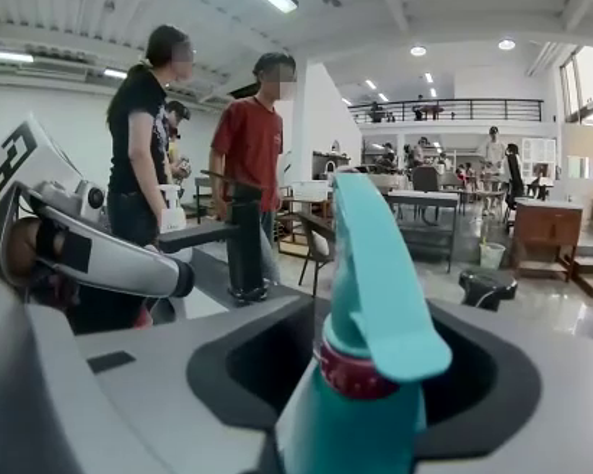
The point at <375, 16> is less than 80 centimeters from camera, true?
No.
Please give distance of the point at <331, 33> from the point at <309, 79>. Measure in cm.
About 72.2 centimeters.
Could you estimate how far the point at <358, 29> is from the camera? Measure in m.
About 1.871 meters.
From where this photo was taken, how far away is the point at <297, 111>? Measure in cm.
About 274.9 centimeters.
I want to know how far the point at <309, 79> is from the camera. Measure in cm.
About 263.5 centimeters.
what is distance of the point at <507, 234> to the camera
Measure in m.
About 1.826 meters.
